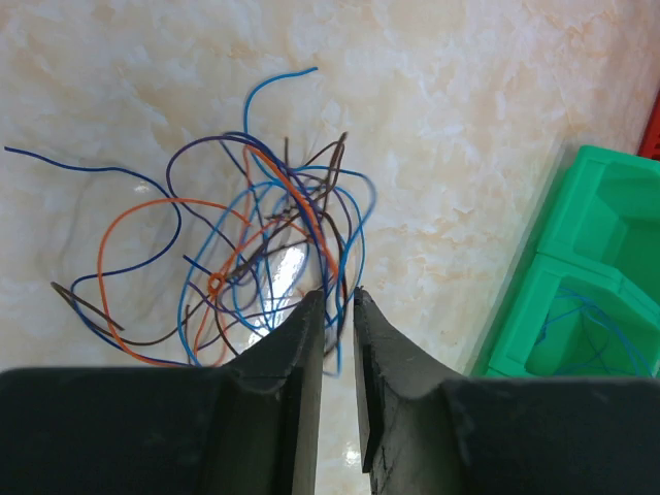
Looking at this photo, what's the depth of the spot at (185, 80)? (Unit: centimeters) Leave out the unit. 24.1
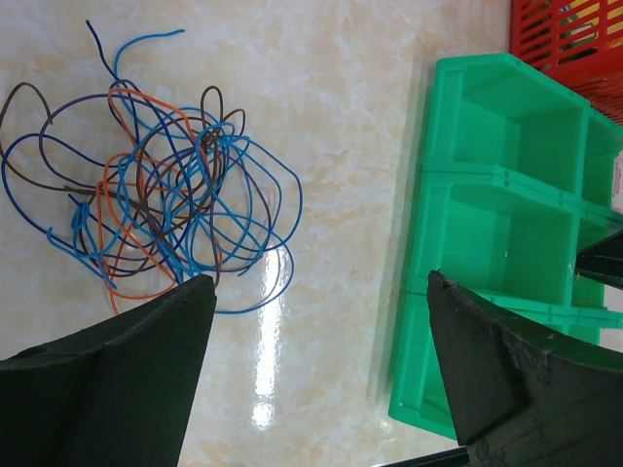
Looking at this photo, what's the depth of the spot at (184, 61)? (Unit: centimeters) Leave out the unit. 29.4
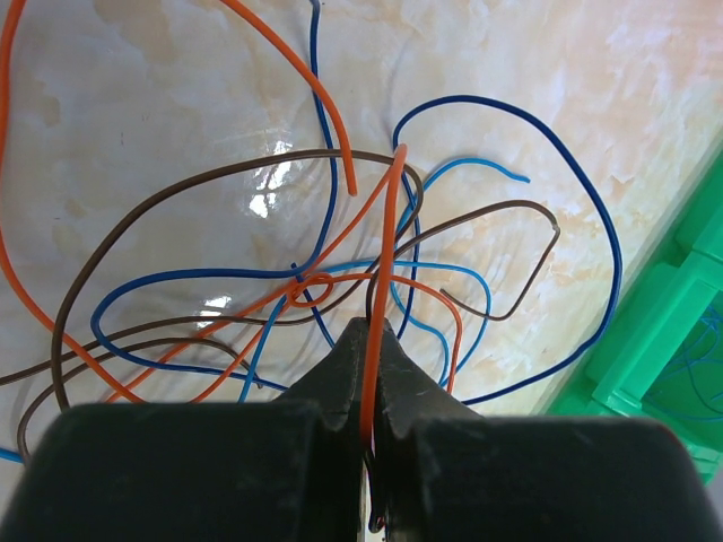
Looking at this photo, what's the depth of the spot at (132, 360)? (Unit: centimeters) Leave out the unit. 13.4
